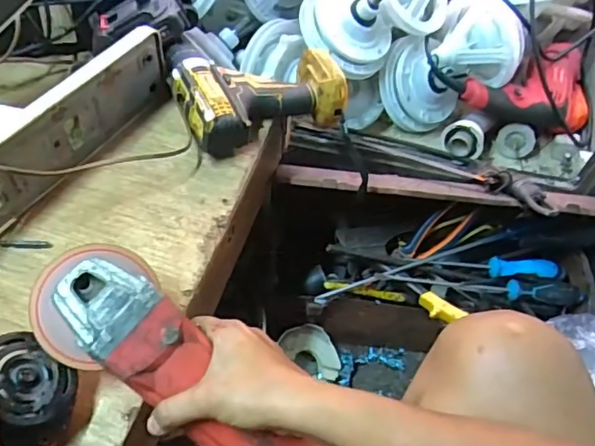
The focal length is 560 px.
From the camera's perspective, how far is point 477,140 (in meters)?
0.779

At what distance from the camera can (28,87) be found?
0.665 metres

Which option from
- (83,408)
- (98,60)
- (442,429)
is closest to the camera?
(442,429)

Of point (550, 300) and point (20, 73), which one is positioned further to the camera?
point (550, 300)

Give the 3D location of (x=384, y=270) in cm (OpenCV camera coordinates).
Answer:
(11.8, 6.5, 76.1)

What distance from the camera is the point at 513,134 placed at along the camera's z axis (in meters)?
0.823

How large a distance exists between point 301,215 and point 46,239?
1.327 feet

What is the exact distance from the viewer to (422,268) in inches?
30.89

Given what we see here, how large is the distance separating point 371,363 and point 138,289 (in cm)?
50.4

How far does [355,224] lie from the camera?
82.4 cm

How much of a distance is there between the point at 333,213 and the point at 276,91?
0.258 meters

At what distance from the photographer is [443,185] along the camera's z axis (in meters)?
0.732

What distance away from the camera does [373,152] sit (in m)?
0.809

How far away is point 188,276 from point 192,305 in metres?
0.028

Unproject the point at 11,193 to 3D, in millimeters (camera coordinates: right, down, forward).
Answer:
(-275, -28, 535)

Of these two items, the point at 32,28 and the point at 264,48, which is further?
the point at 264,48

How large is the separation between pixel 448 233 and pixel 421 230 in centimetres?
5.6

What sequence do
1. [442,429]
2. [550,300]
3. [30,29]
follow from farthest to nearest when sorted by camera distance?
1. [550,300]
2. [30,29]
3. [442,429]

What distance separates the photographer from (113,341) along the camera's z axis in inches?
14.87

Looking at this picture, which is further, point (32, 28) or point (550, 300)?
point (550, 300)

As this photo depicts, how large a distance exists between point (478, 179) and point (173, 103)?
15.78 inches

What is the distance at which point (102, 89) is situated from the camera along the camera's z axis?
0.570 meters

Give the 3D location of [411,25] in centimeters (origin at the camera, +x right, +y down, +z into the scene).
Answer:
(15.8, -27.3, 76.9)
